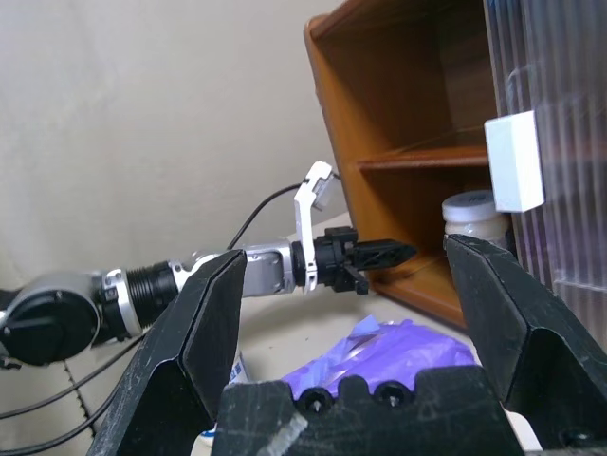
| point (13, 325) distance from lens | 0.285 m |
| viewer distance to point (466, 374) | 0.058 m |
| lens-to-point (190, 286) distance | 0.085 m |
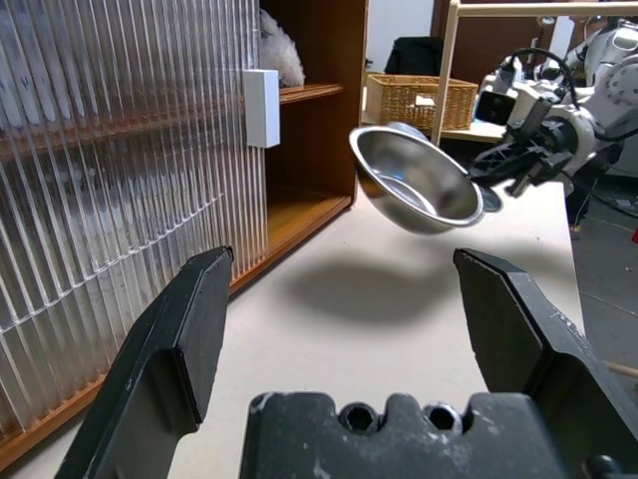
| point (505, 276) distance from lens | 0.085 m |
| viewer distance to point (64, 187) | 0.211 m |
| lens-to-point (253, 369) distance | 0.257 m |
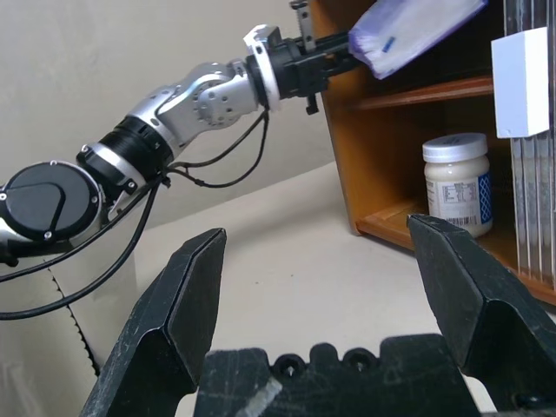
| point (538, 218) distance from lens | 0.239 m |
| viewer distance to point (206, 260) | 0.090 m |
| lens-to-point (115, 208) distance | 0.310 m |
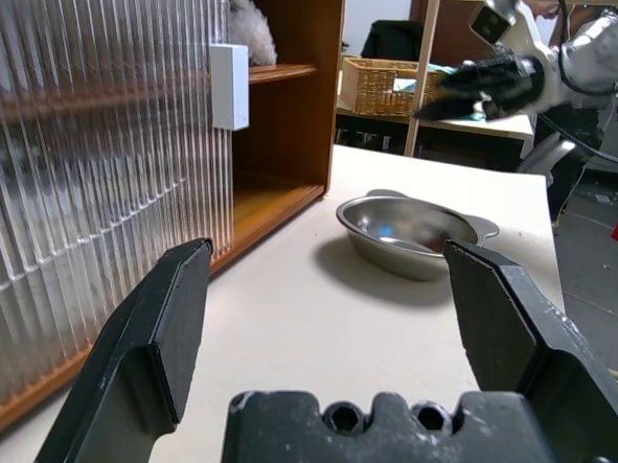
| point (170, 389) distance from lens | 0.073 m |
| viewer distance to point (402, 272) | 0.364 m |
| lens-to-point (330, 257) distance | 0.390 m |
